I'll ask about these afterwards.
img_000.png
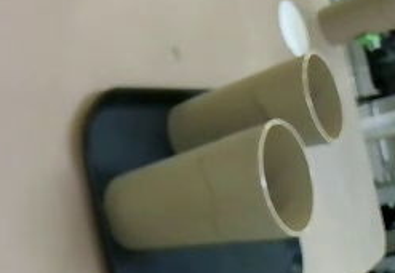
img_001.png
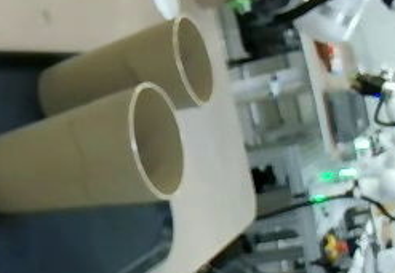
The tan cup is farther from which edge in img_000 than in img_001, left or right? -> Left
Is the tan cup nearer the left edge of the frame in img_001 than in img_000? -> Yes
